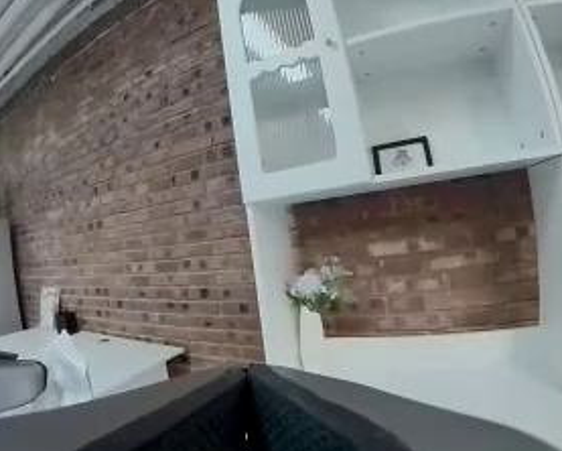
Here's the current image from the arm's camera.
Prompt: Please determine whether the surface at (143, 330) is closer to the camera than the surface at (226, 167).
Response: no

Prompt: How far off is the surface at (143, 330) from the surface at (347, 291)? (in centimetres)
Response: 95.1

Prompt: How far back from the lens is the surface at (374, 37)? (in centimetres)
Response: 59.1

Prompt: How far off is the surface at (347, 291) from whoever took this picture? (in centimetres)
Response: 90.3

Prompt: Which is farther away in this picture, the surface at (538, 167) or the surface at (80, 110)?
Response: surface at (80, 110)

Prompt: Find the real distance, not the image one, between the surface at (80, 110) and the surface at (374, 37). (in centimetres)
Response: 154.2

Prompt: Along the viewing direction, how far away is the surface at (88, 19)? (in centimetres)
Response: 135.3

